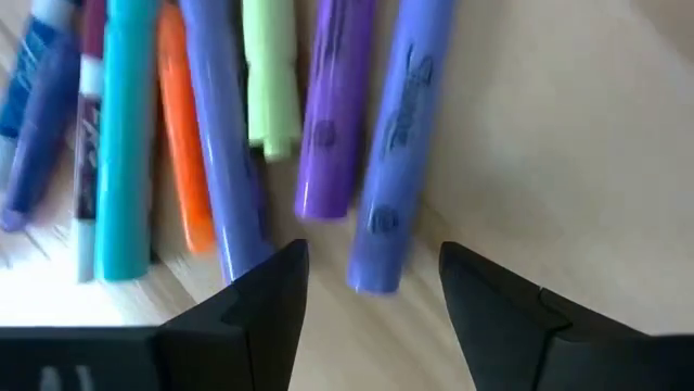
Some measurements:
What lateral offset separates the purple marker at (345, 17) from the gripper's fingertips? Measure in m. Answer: left: 0.011
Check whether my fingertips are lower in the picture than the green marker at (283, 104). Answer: yes
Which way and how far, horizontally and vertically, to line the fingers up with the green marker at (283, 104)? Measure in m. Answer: left: 0.031 and up: 0.045
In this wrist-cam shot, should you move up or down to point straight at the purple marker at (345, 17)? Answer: up
